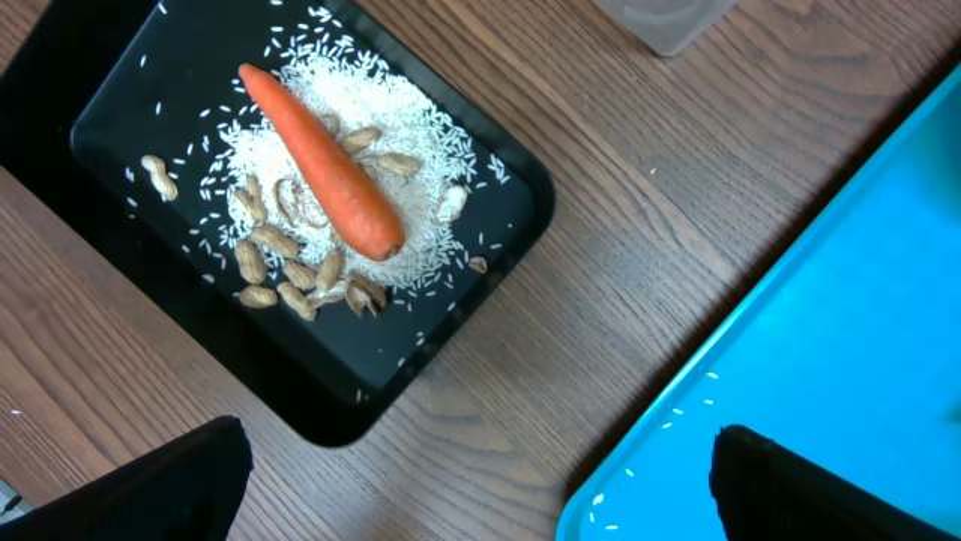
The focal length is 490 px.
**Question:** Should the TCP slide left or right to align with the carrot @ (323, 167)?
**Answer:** Left.

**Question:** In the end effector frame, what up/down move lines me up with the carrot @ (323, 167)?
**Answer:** 0.012 m up.

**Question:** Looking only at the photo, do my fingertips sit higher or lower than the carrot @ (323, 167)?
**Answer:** Lower.

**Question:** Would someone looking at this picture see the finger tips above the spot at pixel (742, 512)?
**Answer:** Yes.

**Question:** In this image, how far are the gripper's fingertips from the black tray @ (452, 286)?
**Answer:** 0.181 m.

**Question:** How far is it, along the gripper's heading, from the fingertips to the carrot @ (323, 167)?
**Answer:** 0.169 m.

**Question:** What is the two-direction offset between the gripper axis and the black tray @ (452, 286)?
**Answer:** 0.016 m left, 0.055 m down.

